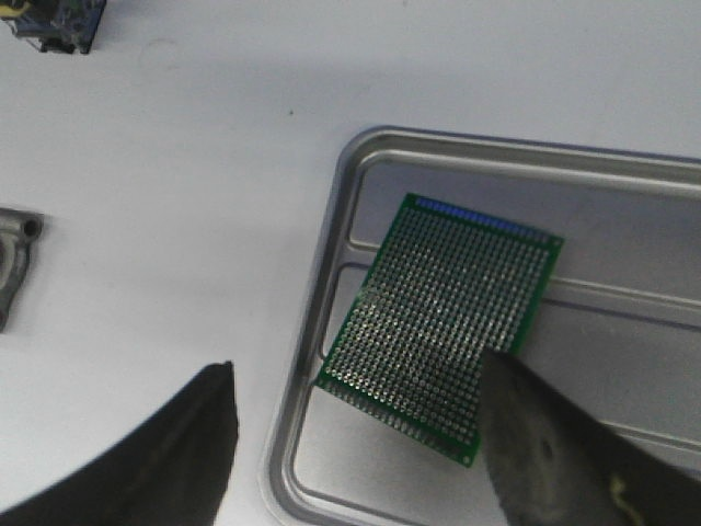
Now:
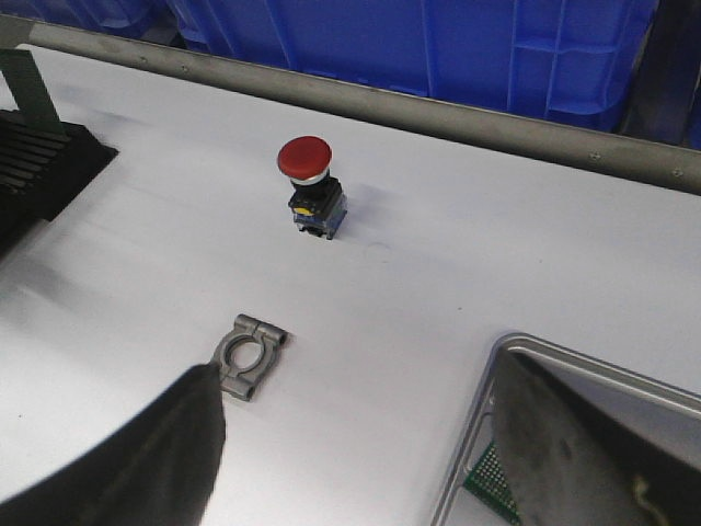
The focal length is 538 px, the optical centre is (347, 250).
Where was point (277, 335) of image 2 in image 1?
[18, 224]
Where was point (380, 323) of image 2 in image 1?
[177, 166]
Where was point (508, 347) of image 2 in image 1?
[366, 155]
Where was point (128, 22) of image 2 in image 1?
out of view
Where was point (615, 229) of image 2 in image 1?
out of view
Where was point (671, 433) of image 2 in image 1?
[625, 225]
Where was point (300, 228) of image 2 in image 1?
[39, 47]
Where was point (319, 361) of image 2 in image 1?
[94, 246]
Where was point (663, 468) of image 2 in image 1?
on the gripper
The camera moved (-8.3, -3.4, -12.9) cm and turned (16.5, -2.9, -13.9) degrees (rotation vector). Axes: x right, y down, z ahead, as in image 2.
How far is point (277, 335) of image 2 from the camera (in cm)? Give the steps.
Match in image 1: (18, 224)
Lens distortion: small
Without the rotation = (18, 224) rotated by (-16.5, 2.9, 13.9) degrees = (49, 304)
Parallax in x = 49 - 277 = -228 px
Pixels from centre = 49 - 347 = -298 px
Depth = (focal length * move right - pixels from centre * move ahead) / parallax = (538 * (-8.3) - (-298) * (-12.9)) / (-228) = (-4465.4 - 3844.2) / (-228) = -8309.6 / (-228) = 36.4 cm
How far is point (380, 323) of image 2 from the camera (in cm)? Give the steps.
Match in image 1: (177, 166)
Lens distortion: small
Without the rotation = (177, 166) rotated by (-16.5, 2.9, 13.9) degrees = (214, 286)
Parallax in x = 214 - 380 = -166 px
Pixels from centre = 214 - 347 = -133 px
Depth = (focal length * move right - pixels from centre * move ahead) / parallax = (538 * (-8.3) - (-133) * (-12.9)) / (-166) = (-4465.4 - 1715.7) / (-166) = -6181.1 / (-166) = 37.2 cm
